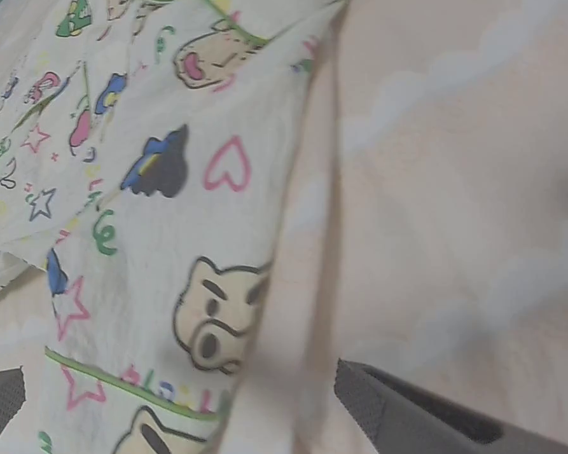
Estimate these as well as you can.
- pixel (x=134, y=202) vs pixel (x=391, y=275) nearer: pixel (x=391, y=275)
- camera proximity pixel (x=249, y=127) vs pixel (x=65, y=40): pixel (x=249, y=127)
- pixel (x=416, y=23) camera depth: 132 millimetres
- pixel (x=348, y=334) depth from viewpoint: 114 millimetres
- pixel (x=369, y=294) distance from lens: 115 millimetres
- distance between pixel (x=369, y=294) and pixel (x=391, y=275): 10 millimetres
